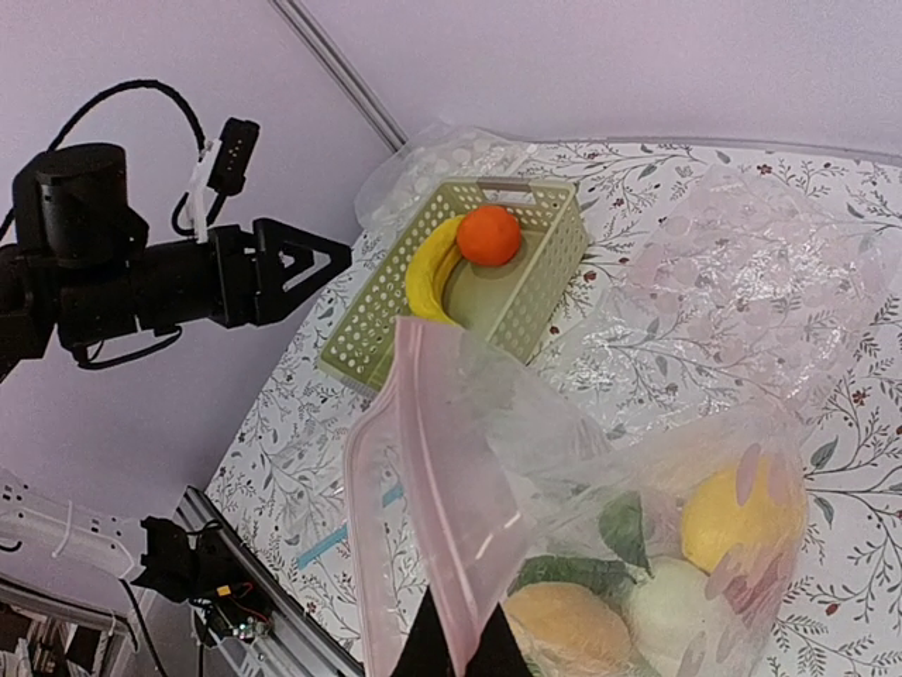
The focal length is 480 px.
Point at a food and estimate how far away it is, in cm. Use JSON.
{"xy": [489, 236], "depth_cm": 54.0}
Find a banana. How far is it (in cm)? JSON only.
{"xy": [433, 261], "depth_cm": 56.8}
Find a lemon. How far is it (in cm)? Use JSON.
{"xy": [719, 525], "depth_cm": 22.4}
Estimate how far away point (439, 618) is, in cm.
7.0
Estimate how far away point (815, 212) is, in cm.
39.5
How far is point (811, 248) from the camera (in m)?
0.381
